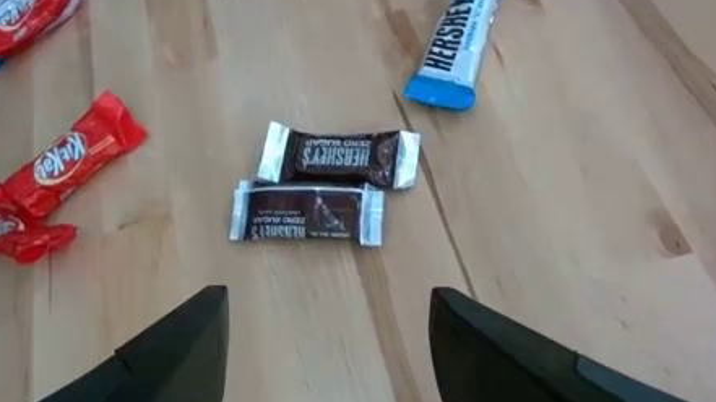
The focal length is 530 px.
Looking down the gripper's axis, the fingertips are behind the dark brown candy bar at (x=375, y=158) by 15.6 centimeters.
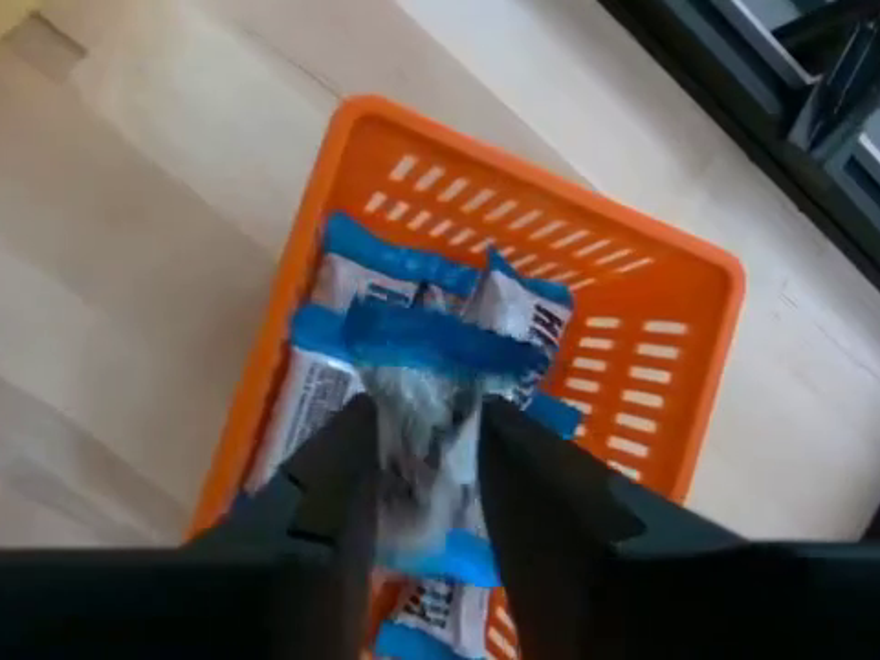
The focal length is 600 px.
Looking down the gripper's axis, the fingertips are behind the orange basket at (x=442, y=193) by 6.2 centimeters.
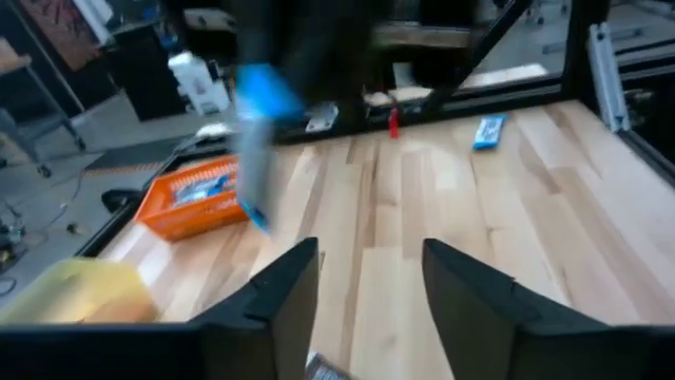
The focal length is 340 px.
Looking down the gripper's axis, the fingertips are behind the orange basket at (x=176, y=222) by 31.9 centimeters.
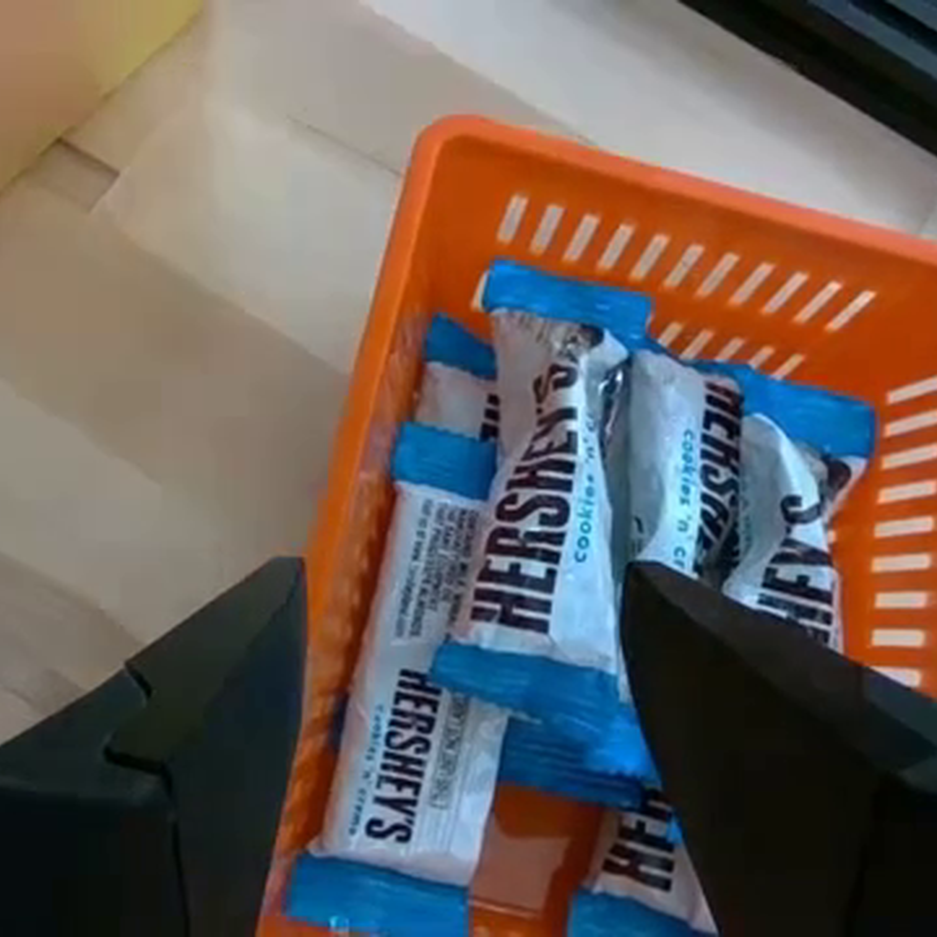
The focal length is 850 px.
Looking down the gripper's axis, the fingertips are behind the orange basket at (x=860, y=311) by 7.1 centimeters.
